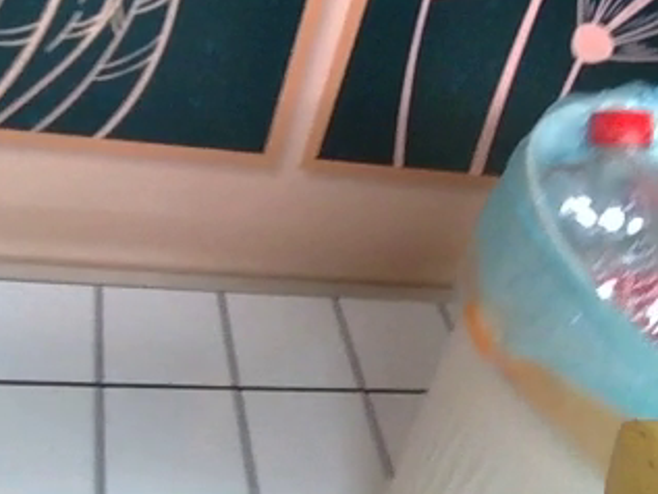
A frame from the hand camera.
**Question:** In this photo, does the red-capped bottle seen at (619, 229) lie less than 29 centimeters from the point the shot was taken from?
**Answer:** No

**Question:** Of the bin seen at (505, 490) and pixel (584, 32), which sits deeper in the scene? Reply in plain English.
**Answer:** Farther: pixel (584, 32)

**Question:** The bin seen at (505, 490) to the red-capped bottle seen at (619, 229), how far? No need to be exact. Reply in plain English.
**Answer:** About 12 centimeters.

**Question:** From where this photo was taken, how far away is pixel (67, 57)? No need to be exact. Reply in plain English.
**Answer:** Roughly 56 centimeters.

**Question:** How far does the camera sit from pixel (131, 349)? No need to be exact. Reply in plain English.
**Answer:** Pixel (131, 349) sits about 61 centimeters away.

